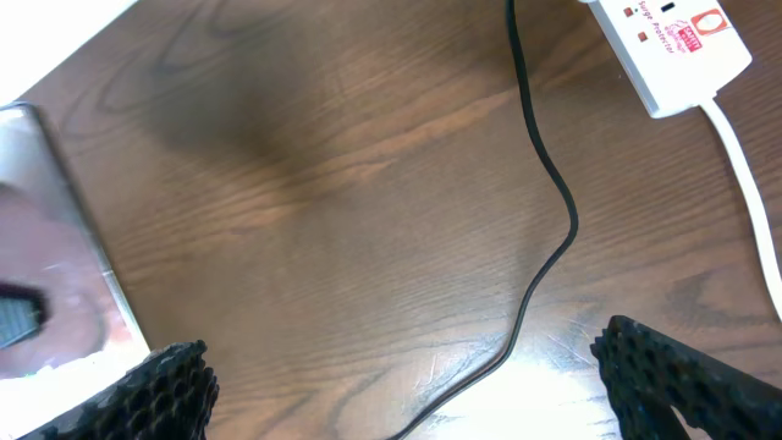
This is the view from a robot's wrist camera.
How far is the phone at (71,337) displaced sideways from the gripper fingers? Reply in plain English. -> The side offset from the fingertips to the phone at (71,337) works out to 15.8 centimetres left.
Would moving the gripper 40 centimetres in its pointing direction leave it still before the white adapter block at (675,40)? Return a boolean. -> false
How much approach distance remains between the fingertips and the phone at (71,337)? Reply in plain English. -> In the pointing direction, the distance still to close between the jaws and the phone at (71,337) is 8.1 centimetres.
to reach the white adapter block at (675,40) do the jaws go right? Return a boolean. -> true
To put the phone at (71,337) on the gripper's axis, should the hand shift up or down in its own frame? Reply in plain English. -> To aim directly at the phone at (71,337), the end effector must shift, in its own frame, down.
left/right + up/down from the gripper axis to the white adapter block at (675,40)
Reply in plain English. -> The sideways and vertical offset from the gripper's axis to the white adapter block at (675,40) is 20.4 centimetres right and 7.0 centimetres up.
